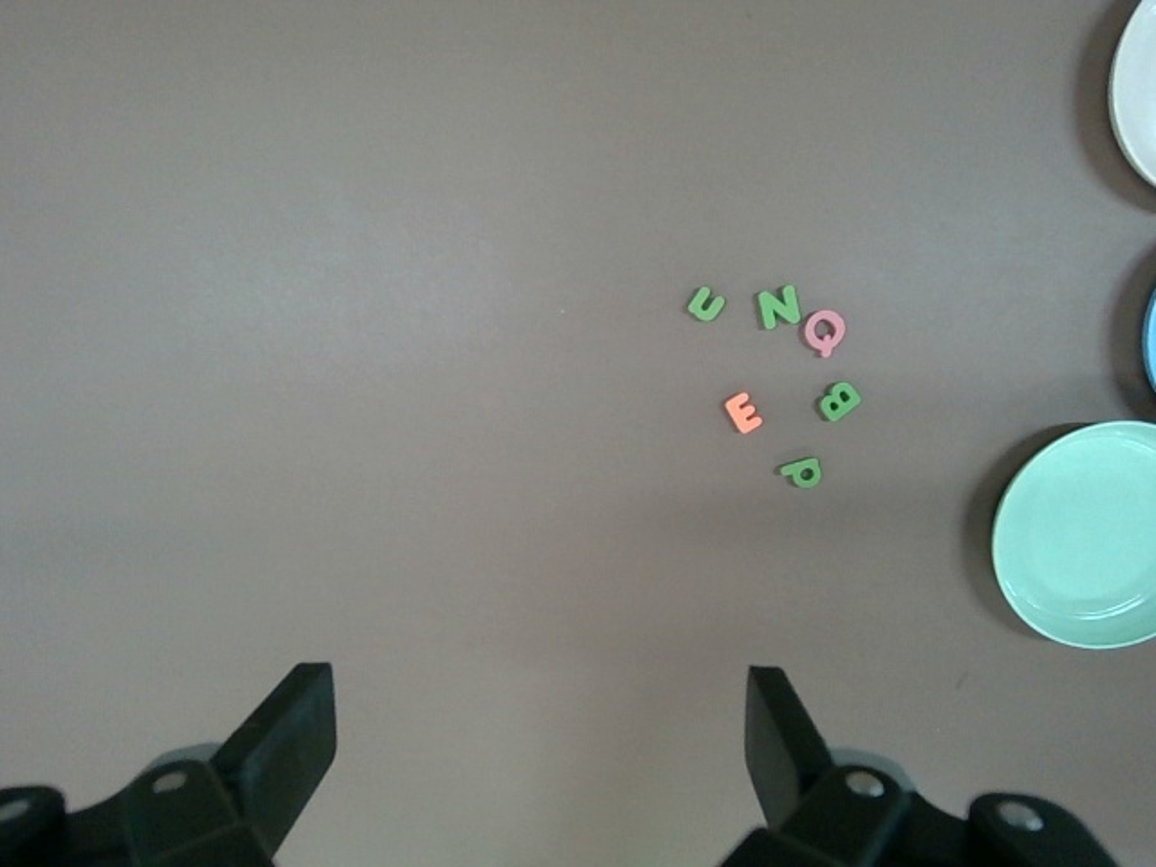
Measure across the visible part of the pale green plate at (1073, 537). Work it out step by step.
Actual size ≈ 18.7 cm
Edges: (1073, 432), (1073, 645)
Apparent size = 645 - 432 = 213 px
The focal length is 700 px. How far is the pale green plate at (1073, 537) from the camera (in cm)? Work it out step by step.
Depth = focal length * actual size / apparent size = 700 * 18.7 / 213 = 61.5 cm
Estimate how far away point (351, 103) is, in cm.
56.7
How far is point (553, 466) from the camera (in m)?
0.610
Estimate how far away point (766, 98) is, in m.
0.564
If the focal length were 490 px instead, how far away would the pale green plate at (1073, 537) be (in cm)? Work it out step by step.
Depth = focal length * actual size / apparent size = 490 * 18.7 / 213 = 43.0 cm
